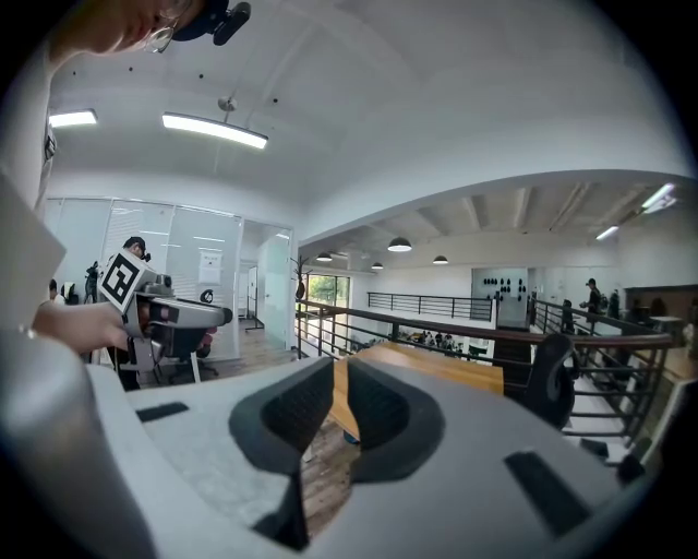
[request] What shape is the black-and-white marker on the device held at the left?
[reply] Square
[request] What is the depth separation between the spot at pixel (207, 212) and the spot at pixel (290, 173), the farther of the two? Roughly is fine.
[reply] The gap is 0.8 m.
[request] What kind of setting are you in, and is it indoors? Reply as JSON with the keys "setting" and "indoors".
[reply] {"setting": "upper floor of an office or workspace", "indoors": true}
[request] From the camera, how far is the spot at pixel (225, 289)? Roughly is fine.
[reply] It's 2.2 m away.
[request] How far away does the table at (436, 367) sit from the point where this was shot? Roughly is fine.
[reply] Close to 1.0 m.
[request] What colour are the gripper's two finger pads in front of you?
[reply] The finger pads are black.
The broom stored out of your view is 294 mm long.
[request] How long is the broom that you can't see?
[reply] 294 mm
